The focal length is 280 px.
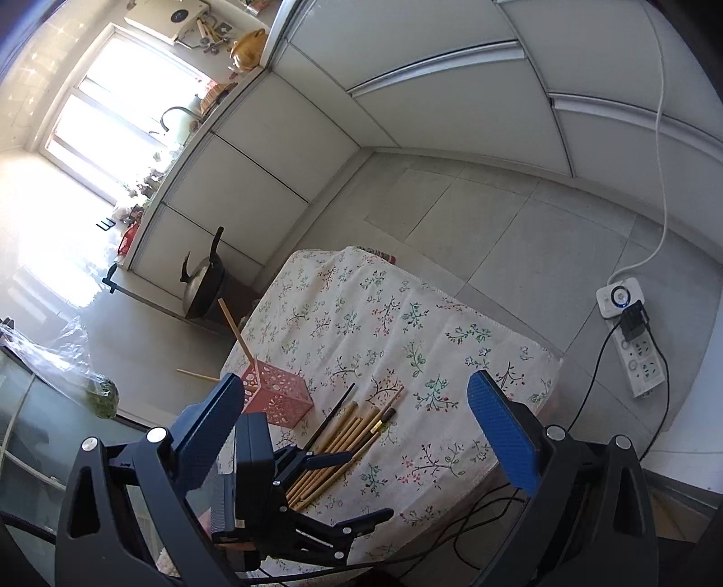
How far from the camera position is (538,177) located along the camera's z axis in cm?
59.7

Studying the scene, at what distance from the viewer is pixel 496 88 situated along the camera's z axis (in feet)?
1.253

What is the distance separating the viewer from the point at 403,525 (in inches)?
9.04

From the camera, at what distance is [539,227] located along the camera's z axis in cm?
55.2

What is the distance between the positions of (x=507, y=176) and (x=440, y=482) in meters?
0.795

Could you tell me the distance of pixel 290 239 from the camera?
1.425 meters

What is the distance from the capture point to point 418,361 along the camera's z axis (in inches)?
13.03

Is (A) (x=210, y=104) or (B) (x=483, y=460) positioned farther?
(A) (x=210, y=104)

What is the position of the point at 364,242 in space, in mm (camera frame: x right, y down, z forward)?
(29, -213, 1034)

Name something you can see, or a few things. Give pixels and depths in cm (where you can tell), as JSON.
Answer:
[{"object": "power strip", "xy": [643, 367]}, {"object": "dark pan", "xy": [203, 284], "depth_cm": 102.7}, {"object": "basket", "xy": [278, 398], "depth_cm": 38.7}]

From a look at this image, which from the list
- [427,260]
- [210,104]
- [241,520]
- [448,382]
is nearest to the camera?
[241,520]

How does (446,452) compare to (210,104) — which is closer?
(446,452)

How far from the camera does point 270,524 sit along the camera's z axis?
0.169 metres

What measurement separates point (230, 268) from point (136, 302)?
0.532 m

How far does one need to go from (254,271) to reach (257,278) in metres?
0.046

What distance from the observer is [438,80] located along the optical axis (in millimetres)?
479

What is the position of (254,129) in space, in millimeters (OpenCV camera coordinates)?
(-477, -784, 1057)

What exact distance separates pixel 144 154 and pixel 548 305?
221.7 centimetres
